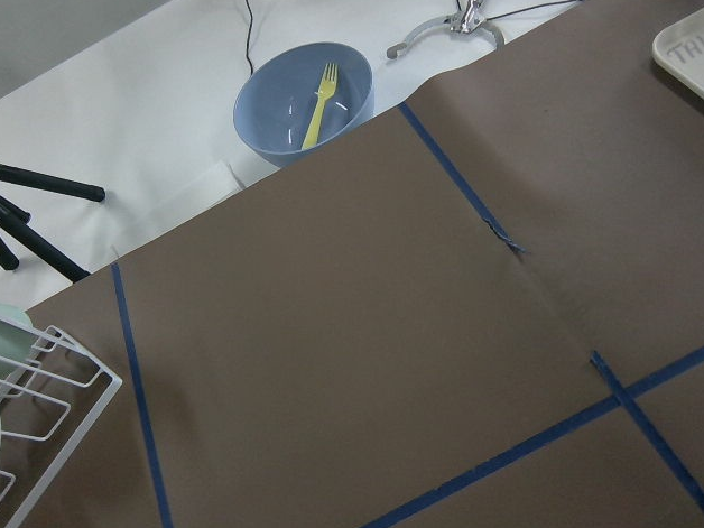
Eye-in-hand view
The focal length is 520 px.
the spot at <452, 66> camera distance ... 0.761 m
the spot at <10, 223> camera distance ... 0.679 m
the spot at <198, 358> camera distance ... 0.538 m
the spot at <148, 136> camera distance ... 0.886 m
the spot at <42, 91> camera distance ... 1.051 m
the spot at <31, 389> camera distance ... 0.570 m
measured distance the spot at <10, 223> to the spot at <198, 358> ... 0.354 m
